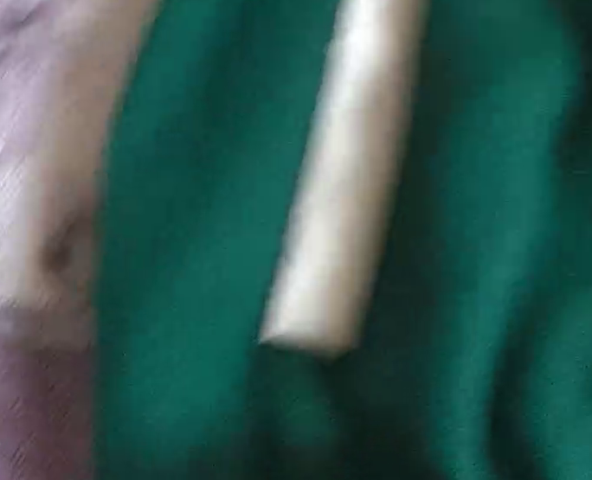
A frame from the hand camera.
which is nearer, the surface at [65, 278] or the surface at [391, 115]
(1) the surface at [391, 115] (2) the surface at [65, 278]
Answer: 1
how far behind the surface at [119, 246], depth-wise, is the surface at [65, 299]?
(1) 3 cm (2) 7 cm (3) 1 cm
Answer: 1
What's the z-distance of the surface at [160, 56] from the camera?
(1) 17 cm (2) 33 cm
Answer: 1
How far away does the surface at [319, 257] sit from the point where this was shot?
(1) 22 cm (2) 16 cm
Answer: 2
the depth at the surface at [579, 240]?
(1) 66 cm (2) 39 cm (3) 23 cm (4) 14 cm
Answer: 4
Compute the norm of the vector from the surface at [579, 240] to the surface at [65, 299].
(1) 11 cm (2) 7 cm (3) 18 cm (4) 4 cm
Answer: 3
